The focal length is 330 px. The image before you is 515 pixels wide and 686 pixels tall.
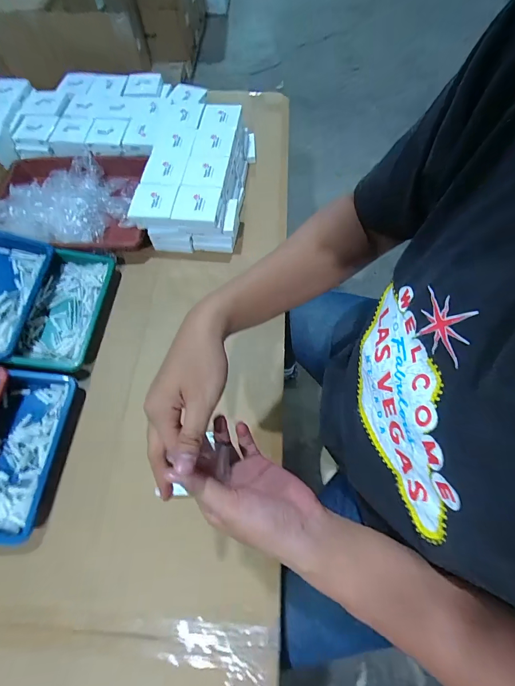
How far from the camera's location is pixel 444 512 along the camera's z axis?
26.9 cm

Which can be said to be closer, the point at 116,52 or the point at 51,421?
the point at 51,421

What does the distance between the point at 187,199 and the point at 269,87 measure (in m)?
2.17

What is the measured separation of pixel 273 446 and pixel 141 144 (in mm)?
676

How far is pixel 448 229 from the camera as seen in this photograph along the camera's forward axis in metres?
0.26

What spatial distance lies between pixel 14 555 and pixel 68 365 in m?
0.27

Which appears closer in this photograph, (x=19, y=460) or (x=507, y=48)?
(x=507, y=48)

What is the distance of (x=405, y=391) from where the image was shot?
0.979ft

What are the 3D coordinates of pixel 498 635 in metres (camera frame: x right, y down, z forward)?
(0.194, 0.232, 0.285)

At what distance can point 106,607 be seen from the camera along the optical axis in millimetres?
475

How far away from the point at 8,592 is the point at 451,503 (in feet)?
1.89

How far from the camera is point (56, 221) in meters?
0.67

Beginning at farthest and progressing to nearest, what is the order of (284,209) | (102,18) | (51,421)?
(284,209), (102,18), (51,421)

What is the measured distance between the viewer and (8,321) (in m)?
0.58

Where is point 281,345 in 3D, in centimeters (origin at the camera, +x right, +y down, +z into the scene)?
(4.5, 0.1, 60.9)

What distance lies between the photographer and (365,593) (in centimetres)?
29.1

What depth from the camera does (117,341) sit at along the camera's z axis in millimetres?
619

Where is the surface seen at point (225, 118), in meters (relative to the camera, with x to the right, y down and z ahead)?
(-0.067, -0.481, 0.662)

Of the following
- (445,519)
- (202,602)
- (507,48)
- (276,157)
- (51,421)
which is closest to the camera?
(507,48)

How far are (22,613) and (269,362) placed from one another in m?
0.48

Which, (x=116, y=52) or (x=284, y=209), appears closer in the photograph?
(x=116, y=52)

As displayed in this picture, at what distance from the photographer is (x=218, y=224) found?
615 millimetres

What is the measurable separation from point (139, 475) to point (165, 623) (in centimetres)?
20.2
